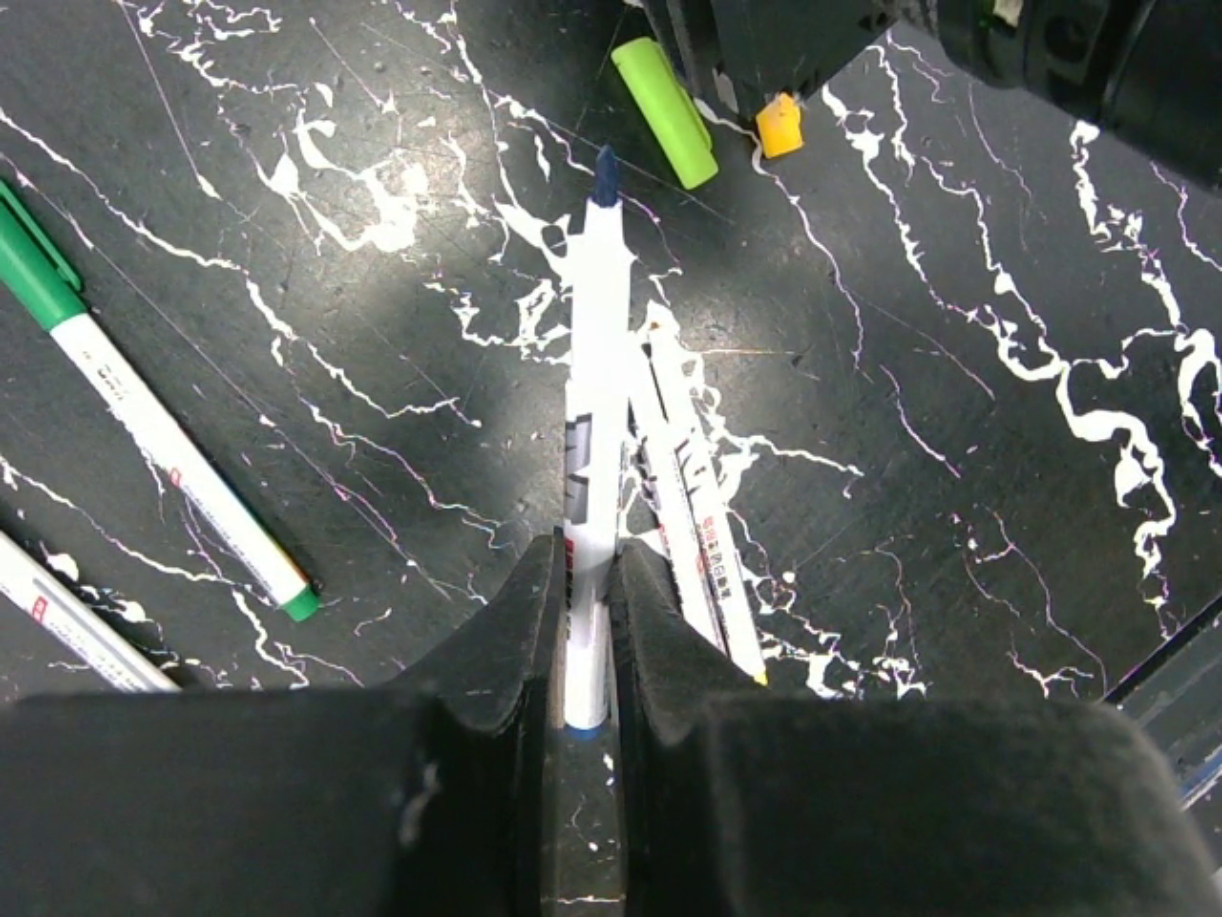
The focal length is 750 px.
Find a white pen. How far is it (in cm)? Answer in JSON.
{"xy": [596, 400], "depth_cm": 12.7}
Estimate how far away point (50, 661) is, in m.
0.213
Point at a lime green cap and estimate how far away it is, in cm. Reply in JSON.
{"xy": [642, 65], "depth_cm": 20.1}
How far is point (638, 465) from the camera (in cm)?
23.7
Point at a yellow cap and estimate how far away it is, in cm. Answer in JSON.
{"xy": [778, 123], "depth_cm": 21.3}
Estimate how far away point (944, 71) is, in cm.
22.8
